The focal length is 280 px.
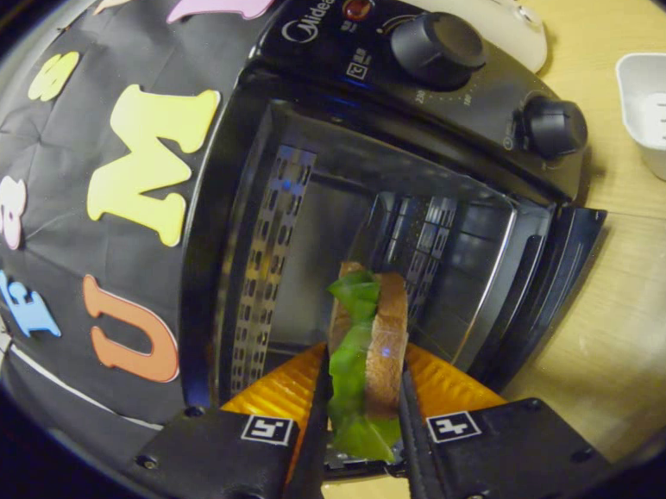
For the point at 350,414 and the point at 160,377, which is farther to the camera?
the point at 160,377

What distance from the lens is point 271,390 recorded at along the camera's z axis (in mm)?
92

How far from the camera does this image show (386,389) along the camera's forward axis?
96mm

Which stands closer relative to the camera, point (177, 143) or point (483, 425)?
point (483, 425)

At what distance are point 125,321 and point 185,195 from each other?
1.337 ft

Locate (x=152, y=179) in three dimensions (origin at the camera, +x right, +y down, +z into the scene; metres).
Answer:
(-0.396, -0.164, 0.488)

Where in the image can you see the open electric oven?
(399,202)

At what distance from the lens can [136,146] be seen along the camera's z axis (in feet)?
1.503

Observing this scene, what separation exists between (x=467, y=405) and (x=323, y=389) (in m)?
0.054

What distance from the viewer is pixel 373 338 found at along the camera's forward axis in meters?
0.109

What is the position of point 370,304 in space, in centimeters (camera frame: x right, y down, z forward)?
(1.6, 2.8, 12.0)

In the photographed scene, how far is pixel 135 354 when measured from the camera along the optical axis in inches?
22.04

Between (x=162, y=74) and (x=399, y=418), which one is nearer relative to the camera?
(x=399, y=418)

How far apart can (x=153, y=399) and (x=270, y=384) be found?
0.874m

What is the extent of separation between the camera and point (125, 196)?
0.484 metres

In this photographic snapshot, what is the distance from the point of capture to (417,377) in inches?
3.88

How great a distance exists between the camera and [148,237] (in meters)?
0.511

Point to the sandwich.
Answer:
(367,358)

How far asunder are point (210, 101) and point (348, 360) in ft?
1.927
